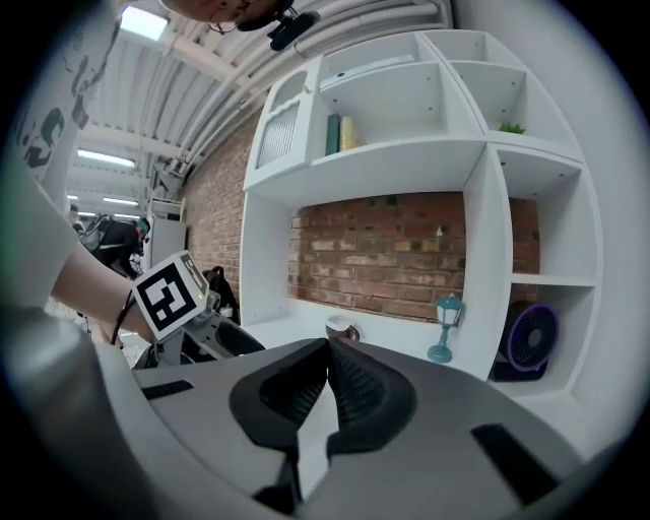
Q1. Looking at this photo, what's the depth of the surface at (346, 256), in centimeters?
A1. 67.2 cm

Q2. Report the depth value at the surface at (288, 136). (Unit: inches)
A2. 16.5 in

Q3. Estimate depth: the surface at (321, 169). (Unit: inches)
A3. 15.2 in

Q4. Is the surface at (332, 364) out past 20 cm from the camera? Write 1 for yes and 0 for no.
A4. 0

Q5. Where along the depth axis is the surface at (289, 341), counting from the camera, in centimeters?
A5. 48.0 cm

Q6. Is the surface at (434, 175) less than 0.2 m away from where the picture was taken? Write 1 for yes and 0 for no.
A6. 0

